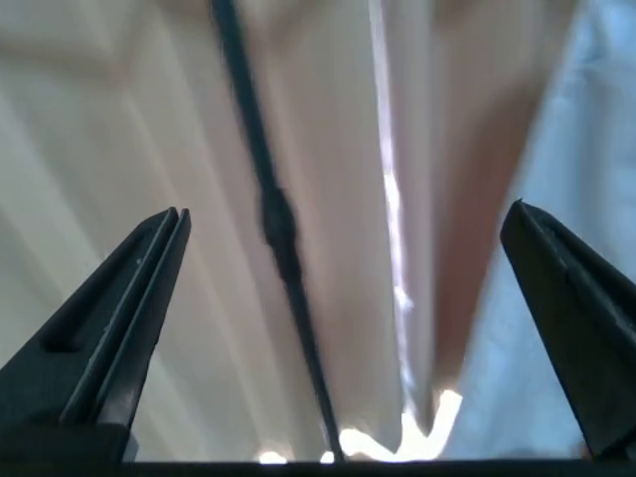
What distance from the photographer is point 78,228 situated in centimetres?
50.1

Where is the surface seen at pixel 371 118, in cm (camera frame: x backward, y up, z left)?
(-50.0, 13.9, -6.2)

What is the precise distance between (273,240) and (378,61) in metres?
0.235

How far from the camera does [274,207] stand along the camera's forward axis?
0.353 metres

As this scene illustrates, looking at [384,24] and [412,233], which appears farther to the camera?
[412,233]

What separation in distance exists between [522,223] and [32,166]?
49.3 cm

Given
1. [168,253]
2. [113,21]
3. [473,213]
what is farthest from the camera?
[473,213]

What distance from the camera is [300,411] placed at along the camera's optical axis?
2.828ft

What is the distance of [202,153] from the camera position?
1.624ft

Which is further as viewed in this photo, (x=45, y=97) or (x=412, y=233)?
(x=412, y=233)

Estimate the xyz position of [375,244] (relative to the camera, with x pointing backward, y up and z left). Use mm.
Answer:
(-614, -8, -82)

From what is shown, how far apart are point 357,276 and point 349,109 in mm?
267

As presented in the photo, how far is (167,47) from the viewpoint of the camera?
0.422m

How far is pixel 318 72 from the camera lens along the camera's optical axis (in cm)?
48.0

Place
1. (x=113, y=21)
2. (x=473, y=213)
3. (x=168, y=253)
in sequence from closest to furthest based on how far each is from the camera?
1. (x=168, y=253)
2. (x=113, y=21)
3. (x=473, y=213)

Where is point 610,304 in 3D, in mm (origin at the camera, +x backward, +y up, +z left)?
(-98, -15, -67)

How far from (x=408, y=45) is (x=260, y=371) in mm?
578

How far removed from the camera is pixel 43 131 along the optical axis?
1.440 feet

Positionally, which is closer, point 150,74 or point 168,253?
point 168,253

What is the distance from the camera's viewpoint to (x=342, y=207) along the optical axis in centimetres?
59.0

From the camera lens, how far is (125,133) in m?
0.483

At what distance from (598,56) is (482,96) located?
0.382 ft
